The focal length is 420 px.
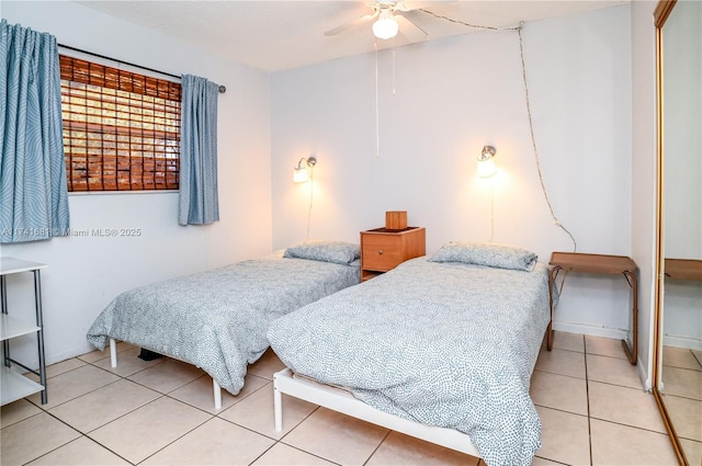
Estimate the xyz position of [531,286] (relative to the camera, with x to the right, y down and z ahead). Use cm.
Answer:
(106, 32, 245)

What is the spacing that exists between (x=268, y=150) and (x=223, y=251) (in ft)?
3.98

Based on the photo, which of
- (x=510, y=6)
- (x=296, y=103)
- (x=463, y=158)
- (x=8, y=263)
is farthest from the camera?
(x=296, y=103)

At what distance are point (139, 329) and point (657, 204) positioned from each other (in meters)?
2.93

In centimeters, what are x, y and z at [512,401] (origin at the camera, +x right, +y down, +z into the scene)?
(55, 57, 141)

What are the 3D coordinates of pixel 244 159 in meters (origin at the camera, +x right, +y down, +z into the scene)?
(-1.07, -0.73, 4.16)

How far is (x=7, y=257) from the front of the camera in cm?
251

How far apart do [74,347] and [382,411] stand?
2.40 meters

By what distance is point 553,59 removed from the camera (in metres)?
3.11

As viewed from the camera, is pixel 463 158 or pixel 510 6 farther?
pixel 463 158

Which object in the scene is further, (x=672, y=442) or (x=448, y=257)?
(x=448, y=257)

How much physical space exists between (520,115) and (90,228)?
130 inches

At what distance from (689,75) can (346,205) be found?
2822 mm

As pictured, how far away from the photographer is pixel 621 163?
294 cm

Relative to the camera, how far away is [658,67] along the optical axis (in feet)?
6.89

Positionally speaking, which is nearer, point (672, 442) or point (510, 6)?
point (672, 442)

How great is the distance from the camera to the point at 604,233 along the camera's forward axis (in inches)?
119

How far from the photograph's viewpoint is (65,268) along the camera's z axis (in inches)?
111

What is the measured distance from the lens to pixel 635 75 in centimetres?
271

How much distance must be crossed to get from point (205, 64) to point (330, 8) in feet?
4.71

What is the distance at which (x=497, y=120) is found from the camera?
3330mm

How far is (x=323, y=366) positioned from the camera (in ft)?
5.76

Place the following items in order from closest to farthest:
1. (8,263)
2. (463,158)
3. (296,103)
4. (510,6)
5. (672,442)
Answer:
(672,442), (8,263), (510,6), (463,158), (296,103)
